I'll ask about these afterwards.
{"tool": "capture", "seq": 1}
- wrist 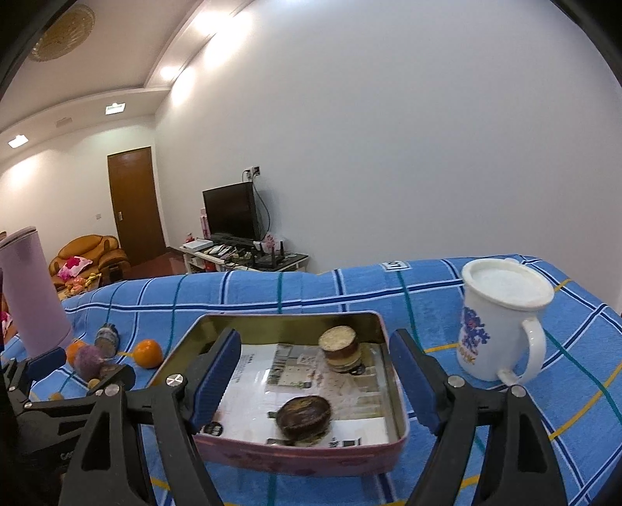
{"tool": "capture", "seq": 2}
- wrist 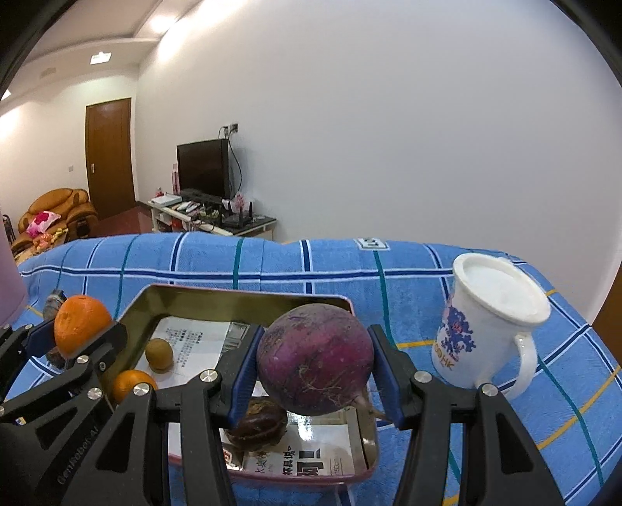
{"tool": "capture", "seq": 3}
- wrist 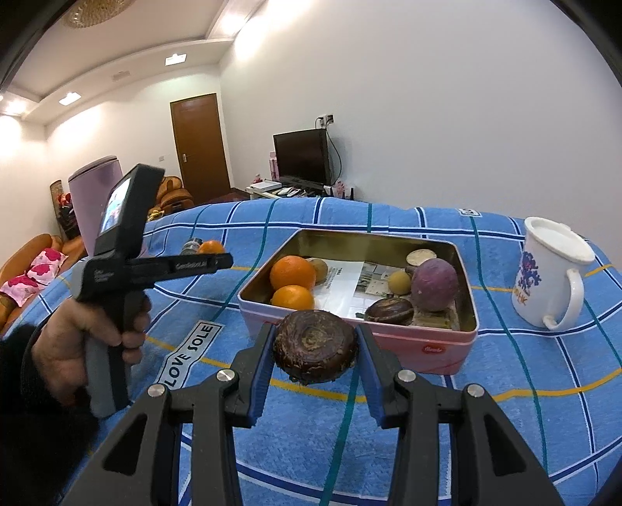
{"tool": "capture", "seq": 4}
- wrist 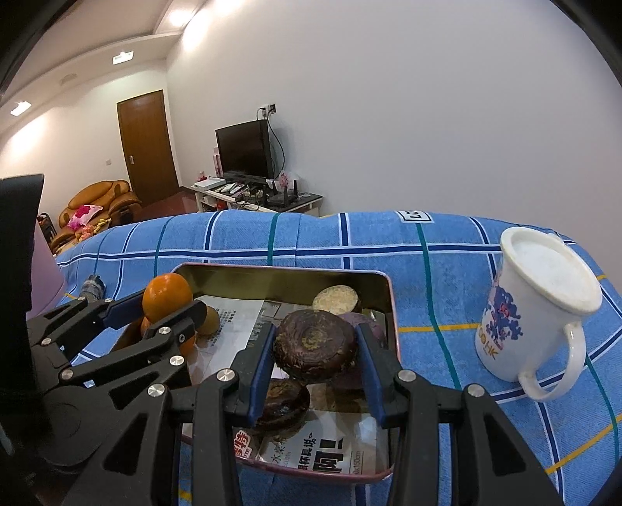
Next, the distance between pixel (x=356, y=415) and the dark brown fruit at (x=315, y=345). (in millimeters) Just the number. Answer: 77
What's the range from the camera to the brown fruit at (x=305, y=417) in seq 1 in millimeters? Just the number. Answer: 146
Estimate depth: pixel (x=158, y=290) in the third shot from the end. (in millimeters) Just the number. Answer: 202
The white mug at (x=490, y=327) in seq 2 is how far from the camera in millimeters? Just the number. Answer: 131
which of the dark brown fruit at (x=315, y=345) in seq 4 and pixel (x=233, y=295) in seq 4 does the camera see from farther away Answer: pixel (x=233, y=295) in seq 4
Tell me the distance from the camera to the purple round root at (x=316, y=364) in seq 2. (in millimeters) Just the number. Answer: 82
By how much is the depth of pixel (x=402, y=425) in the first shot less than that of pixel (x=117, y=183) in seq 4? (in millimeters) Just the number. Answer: 2458
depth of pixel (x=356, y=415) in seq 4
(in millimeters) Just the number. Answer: 136
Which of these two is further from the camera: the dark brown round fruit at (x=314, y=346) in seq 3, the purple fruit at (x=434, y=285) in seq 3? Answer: purple fruit
